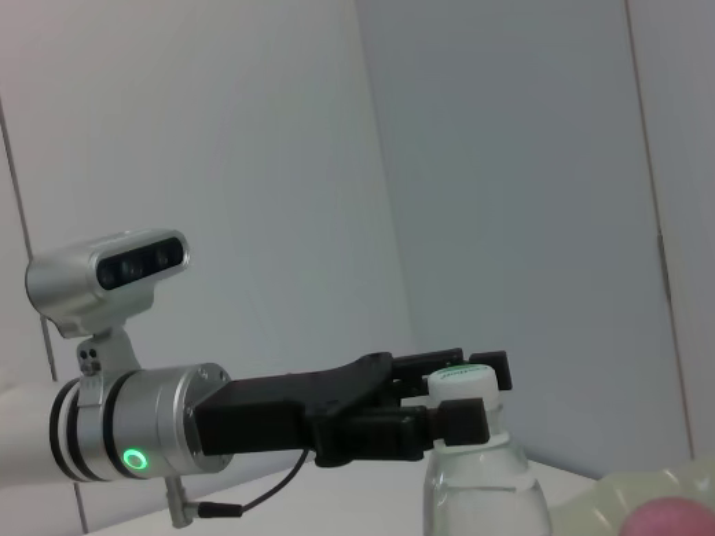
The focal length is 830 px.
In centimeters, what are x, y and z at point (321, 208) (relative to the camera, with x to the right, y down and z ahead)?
(-4.0, -6.6, 91.6)

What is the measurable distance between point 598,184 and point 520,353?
0.667ft

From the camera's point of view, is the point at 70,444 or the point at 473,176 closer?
the point at 70,444

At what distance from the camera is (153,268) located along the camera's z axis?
0.471 metres

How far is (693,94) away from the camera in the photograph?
56.1cm

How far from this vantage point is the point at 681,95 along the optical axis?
1.873 feet

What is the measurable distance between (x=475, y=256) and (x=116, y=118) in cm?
37.8

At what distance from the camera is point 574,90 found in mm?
660

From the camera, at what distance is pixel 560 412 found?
2.479 ft

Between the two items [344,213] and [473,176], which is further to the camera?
[344,213]

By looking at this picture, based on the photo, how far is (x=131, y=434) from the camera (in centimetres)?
43.1

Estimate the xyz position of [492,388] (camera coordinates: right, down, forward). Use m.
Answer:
(0.061, 0.055, 0.382)

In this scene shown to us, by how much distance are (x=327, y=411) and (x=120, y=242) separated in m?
0.155

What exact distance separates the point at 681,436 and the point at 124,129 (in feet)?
1.856

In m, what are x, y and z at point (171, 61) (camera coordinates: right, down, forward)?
(-0.189, -0.210, 0.837)

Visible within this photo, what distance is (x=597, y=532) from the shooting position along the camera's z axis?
52.8 cm

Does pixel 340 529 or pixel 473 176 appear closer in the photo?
pixel 340 529

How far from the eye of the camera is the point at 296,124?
2.960ft

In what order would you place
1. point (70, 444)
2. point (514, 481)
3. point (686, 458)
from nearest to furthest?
point (514, 481), point (70, 444), point (686, 458)

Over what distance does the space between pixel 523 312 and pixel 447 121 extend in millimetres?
203

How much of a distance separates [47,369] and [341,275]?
0.322m

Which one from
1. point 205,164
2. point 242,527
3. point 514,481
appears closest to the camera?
point 514,481

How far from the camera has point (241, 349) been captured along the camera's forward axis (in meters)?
0.873
